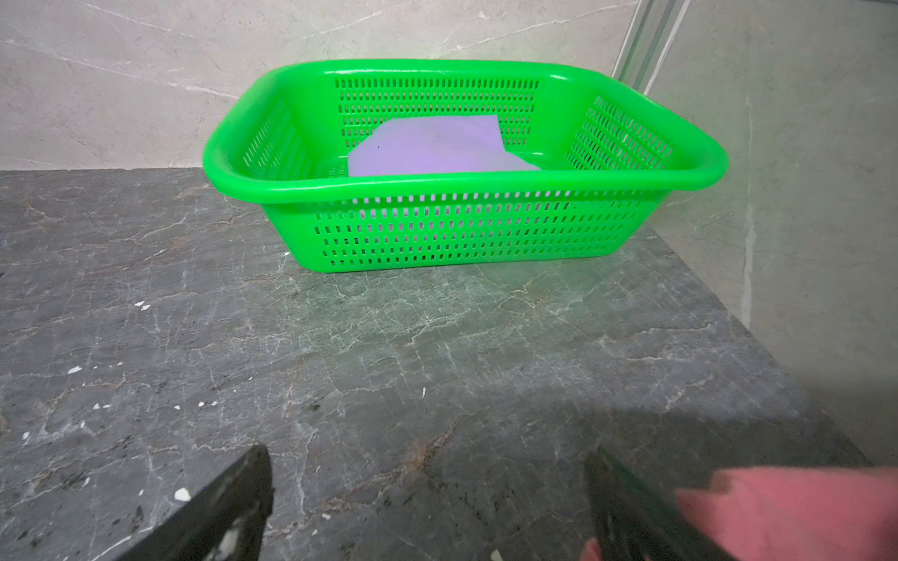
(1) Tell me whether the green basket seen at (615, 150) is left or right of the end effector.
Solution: Right!
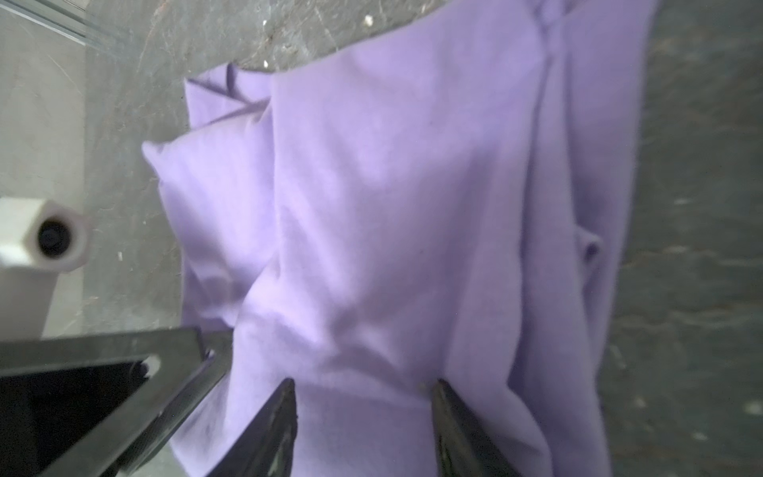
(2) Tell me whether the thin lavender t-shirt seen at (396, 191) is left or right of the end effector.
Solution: Right!
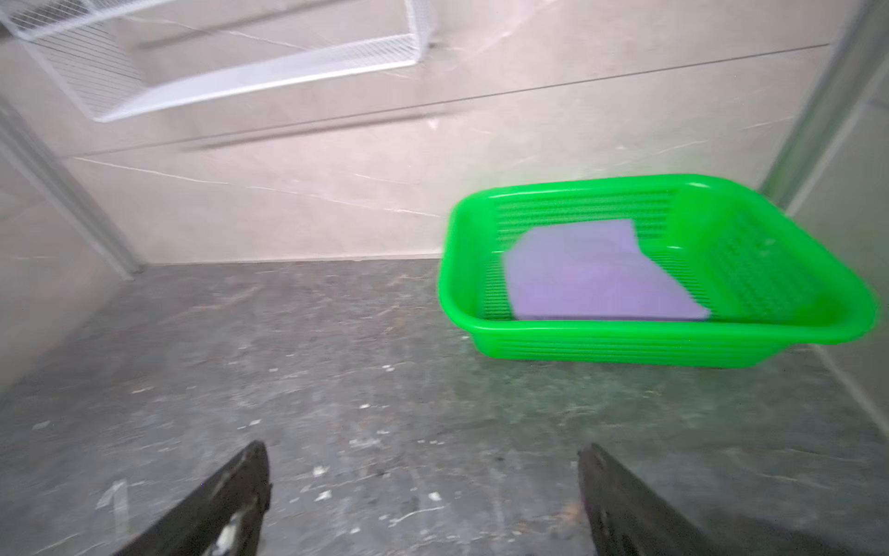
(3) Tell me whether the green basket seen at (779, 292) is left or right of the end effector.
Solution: Right!
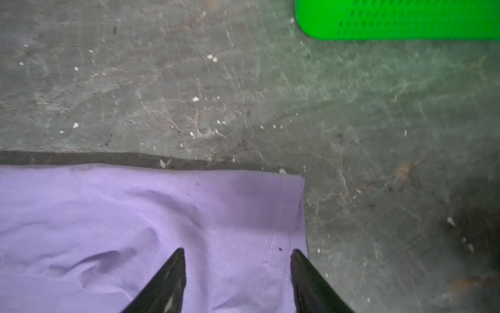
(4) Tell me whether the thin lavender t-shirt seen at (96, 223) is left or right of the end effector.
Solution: Left!
